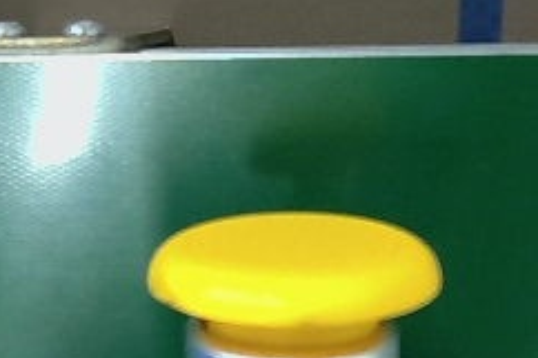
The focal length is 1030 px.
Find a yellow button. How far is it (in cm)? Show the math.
Location: (274, 281)
Edge pixels: (150, 284), (439, 284)
Size in pixels = 439 - 150 = 289 px
True size ≈ 4.1 cm
Distance = focal length × true size / size in pixels = 1030 × 4.1 / 289 = 14.6 cm
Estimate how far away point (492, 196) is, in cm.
18.3
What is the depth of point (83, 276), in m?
0.19
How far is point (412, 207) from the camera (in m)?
0.18
